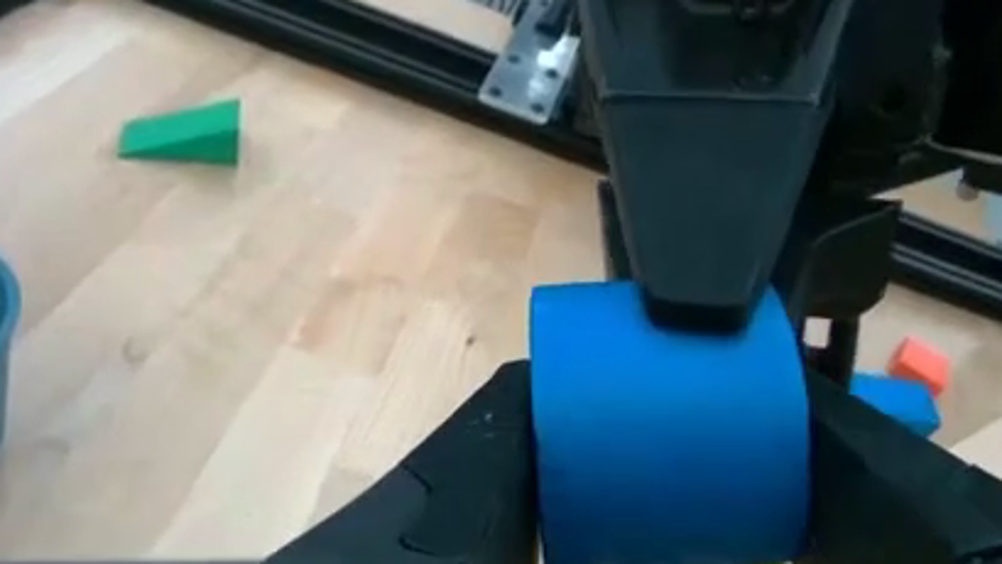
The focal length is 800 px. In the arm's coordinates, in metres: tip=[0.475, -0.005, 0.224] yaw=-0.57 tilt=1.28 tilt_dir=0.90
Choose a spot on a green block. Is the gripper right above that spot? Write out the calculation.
Green block: at (192, 136)
Spot straight below the gripper: (650, 413)
Gap right in the picture ≈ -0.172 m
Gap up in the picture ≈ 0.307 m
Picture right, in the arm's axes = (cos(yaw), sin(yaw)) = (cos(-0.57), sin(-0.57)) = (0.842, -0.540)
Picture up, in the arm's axes = (-sin(yaw), cos(yaw)) = (0.540, 0.842)
Move = gap right · picture right + gap up · picture up = -0.172 · (0.842, -0.540) + 0.307 · (0.540, 0.842) = (0.021, 0.351) m
Target = tip + move = (0.475, -0.005) + (0.021, 0.351) = (0.496, 0.346) m
Distance to move = √(0.021² + 0.351²) = 0.352 m
Lined up (within 0.02 m)? 0.352 ≥ 0.02, so no
